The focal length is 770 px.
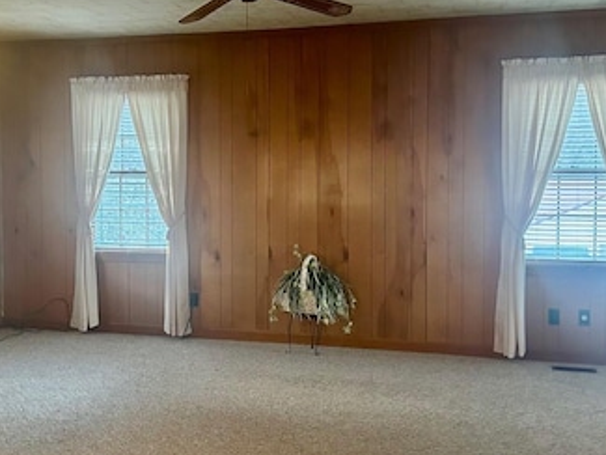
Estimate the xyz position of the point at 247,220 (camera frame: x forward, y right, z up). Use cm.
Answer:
(651, -48, 6)

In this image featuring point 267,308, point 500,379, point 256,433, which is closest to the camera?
point 256,433

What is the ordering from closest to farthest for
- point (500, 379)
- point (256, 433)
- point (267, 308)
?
1. point (256, 433)
2. point (500, 379)
3. point (267, 308)

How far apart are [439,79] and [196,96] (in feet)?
6.56

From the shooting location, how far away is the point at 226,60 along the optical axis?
645 centimetres

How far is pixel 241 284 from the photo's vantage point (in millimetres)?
6562

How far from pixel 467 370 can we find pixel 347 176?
5.77ft

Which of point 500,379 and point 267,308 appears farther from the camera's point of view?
point 267,308

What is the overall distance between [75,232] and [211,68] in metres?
1.89

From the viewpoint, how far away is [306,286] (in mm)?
6067

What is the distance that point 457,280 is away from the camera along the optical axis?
615 centimetres

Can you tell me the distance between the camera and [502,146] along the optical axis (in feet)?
19.6

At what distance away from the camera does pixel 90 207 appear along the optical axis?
666 centimetres

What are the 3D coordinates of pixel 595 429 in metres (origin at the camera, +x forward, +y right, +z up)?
(4.48, 1.62, -1.12)

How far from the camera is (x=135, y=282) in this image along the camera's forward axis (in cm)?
673

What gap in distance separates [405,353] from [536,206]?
1.51 metres

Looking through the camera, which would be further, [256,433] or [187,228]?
[187,228]

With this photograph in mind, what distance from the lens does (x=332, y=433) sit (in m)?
4.33

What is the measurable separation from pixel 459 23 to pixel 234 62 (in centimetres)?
183

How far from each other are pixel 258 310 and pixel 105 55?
2.61 m

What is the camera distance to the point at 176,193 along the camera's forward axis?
6498mm

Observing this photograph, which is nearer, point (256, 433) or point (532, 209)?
point (256, 433)

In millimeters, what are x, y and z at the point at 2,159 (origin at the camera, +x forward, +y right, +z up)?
(6865, -2749, 623)
